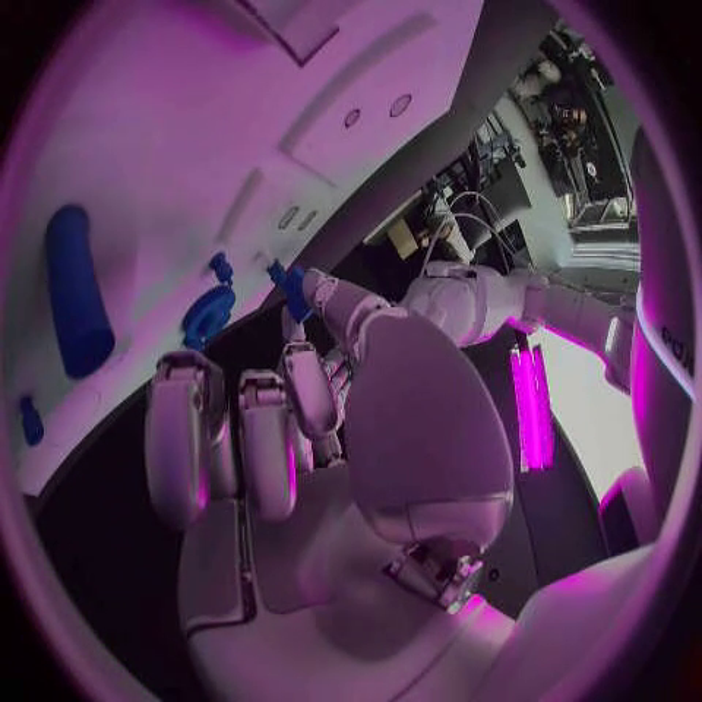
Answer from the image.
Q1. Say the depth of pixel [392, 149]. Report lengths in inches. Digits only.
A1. 6.9

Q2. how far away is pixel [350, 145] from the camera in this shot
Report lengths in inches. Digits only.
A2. 4.8

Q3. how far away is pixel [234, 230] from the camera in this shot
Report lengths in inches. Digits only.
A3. 4.5

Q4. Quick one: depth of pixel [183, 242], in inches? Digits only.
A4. 3.4

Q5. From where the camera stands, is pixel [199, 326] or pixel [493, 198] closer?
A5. pixel [199, 326]

